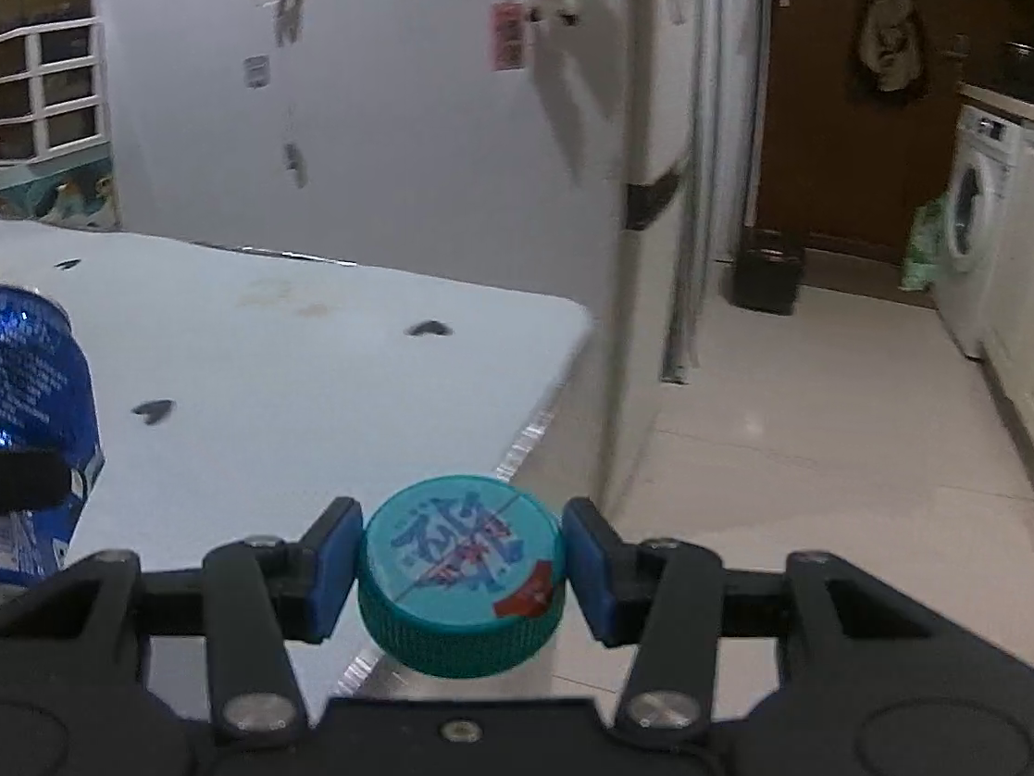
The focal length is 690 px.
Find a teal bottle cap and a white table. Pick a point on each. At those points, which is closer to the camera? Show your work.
Teal bottle cap: at (461, 563), depth ≈ 12.0 cm
White table: at (287, 368), depth ≈ 43.6 cm
Comparison: 12.0 < 43.6
Closer to the camera: teal bottle cap
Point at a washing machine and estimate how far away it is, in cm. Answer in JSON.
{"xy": [970, 236], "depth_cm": 196.7}
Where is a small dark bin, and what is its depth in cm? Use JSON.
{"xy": [766, 274], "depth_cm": 230.6}
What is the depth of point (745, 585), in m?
0.090
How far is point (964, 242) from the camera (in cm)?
206.6
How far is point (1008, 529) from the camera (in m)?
1.239
